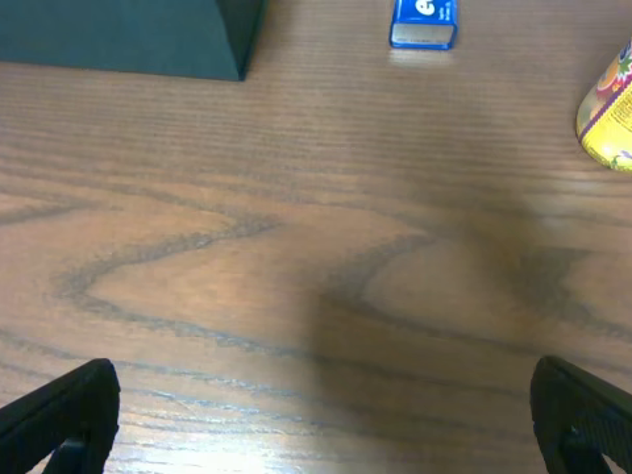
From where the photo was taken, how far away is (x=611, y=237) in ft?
0.698

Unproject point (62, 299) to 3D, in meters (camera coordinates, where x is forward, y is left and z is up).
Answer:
(0.216, 0.128, -0.032)

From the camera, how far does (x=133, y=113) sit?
25.8 cm

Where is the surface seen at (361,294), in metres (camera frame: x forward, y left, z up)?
(0.209, -0.022, -0.028)

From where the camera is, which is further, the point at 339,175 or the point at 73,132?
the point at 73,132

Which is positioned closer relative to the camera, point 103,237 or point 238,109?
point 103,237

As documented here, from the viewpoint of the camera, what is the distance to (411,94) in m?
0.253

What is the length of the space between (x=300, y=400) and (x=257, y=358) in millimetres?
28

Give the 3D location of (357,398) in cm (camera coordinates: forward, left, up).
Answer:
(19.1, -1.9, -7.2)

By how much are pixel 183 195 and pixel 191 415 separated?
0.371ft

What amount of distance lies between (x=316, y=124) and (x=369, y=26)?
0.273 feet

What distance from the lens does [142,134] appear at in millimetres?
252

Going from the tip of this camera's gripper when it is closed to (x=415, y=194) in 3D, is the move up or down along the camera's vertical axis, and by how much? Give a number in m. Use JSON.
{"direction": "up", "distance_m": 0.057}

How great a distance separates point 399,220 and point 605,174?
11.5 cm

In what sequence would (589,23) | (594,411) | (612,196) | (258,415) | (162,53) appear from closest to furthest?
(594,411) < (258,415) < (612,196) < (162,53) < (589,23)

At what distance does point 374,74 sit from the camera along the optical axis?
0.854 feet

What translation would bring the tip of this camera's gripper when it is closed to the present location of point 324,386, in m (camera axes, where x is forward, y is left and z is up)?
(0.099, -0.003, -0.033)

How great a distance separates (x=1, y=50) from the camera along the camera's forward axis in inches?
10.25

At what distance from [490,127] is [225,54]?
0.509ft

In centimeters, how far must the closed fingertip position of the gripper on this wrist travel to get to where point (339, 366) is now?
10.5

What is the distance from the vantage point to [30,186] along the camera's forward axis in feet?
0.796

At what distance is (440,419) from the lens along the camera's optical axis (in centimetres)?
18.6

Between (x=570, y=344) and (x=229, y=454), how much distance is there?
161 mm

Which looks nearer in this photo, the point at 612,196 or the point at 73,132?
the point at 612,196

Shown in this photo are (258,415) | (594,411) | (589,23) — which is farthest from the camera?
(589,23)

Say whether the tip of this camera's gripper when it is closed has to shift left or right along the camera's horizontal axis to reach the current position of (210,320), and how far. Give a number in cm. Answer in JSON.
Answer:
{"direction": "left", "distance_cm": 5.2}

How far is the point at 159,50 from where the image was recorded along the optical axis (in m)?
0.242
